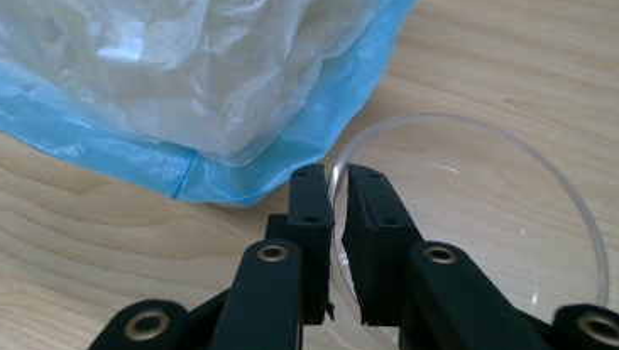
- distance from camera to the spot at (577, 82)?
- approx. 25.2 cm
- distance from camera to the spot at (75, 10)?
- approx. 8.5 cm
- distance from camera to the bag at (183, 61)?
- approx. 8.7 cm
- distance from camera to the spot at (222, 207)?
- approx. 20.2 cm
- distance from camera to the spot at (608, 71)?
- approx. 25.7 cm
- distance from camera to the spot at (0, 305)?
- approx. 17.5 cm
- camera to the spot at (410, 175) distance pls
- approx. 21.3 cm
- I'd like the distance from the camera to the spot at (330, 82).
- approx. 14.8 cm
